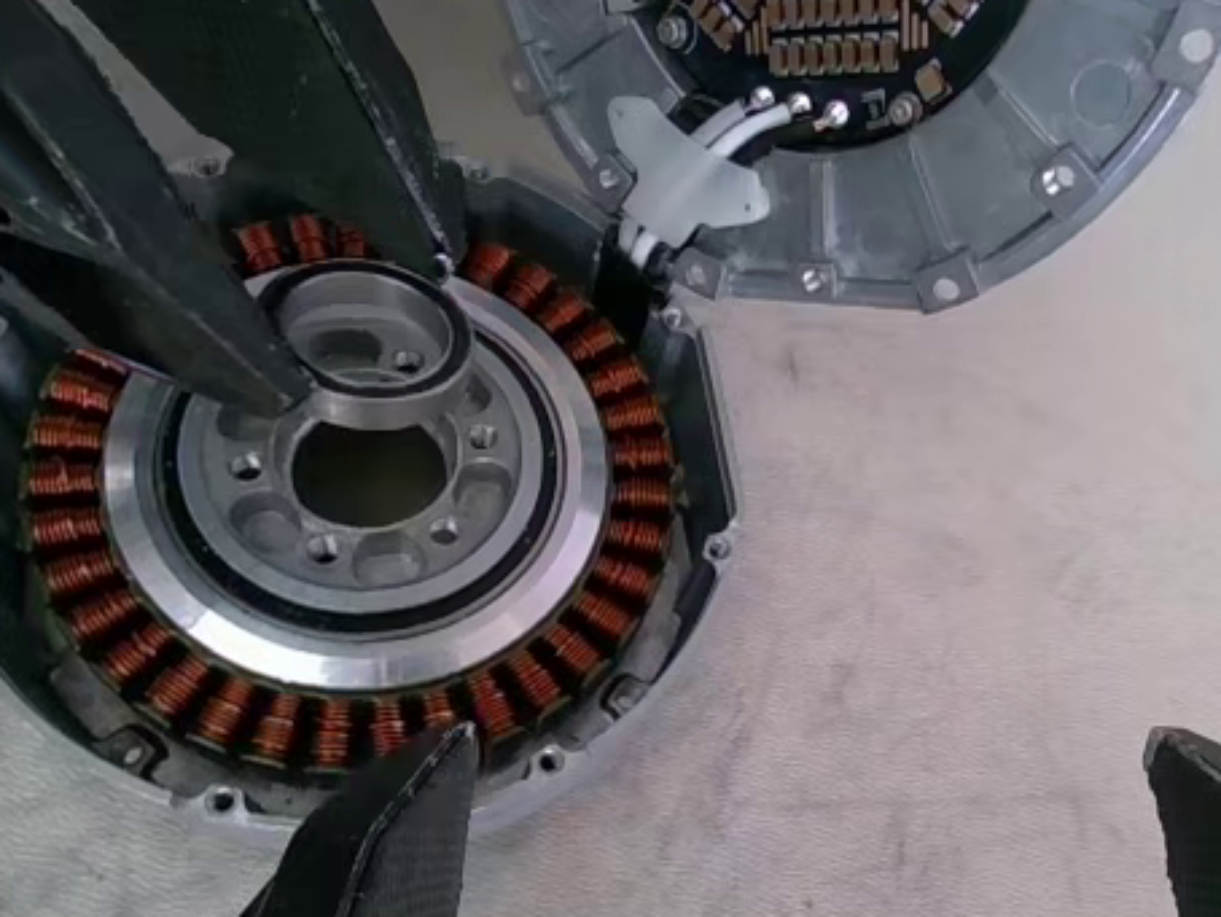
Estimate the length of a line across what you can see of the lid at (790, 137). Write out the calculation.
Physical span ~ 6.2 cm
Opposite edges: (555, 137), (1168, 137)
Span in the image = 1168 - 555 = 613 px
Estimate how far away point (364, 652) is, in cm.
10.7
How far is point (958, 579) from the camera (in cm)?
14.5
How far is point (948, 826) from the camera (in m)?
0.131
